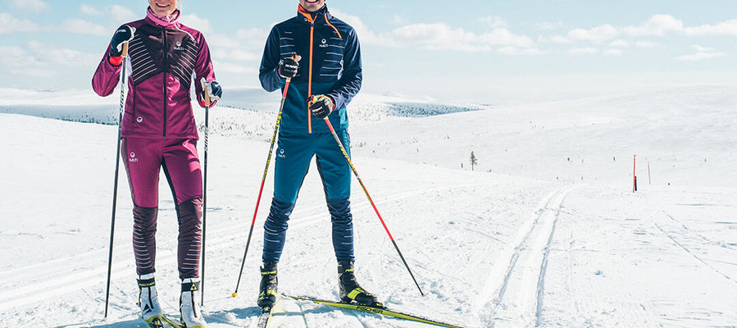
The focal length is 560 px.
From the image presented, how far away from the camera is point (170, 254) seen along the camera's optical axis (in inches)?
214

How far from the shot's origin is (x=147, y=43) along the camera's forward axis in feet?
11.8

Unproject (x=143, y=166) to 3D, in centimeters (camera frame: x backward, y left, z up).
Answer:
(-360, 151, -1)

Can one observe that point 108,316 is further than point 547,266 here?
No

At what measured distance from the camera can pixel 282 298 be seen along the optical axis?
165 inches

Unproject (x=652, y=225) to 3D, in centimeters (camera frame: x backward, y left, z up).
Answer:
(-788, -372, -82)

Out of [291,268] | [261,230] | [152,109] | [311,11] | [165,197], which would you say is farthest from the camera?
[165,197]

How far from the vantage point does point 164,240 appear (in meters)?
6.08

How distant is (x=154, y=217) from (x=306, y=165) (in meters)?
1.18

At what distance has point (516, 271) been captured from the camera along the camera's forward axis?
16.9ft

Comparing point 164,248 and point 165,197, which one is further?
point 165,197

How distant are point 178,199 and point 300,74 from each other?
1295 mm

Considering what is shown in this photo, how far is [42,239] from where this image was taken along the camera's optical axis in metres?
5.88

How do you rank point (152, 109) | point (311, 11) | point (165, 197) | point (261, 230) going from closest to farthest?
point (152, 109), point (311, 11), point (261, 230), point (165, 197)

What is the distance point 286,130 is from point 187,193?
0.91m

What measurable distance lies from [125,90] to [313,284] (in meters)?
2.13

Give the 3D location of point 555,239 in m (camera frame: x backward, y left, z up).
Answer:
(-6.82, -2.15, -0.89)

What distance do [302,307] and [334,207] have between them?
798 mm

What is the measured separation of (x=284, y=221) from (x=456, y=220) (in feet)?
13.7

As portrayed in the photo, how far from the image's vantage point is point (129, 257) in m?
5.31

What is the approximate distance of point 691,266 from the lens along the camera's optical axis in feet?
17.4

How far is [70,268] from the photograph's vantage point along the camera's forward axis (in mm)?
4791

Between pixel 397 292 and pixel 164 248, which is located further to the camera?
pixel 164 248
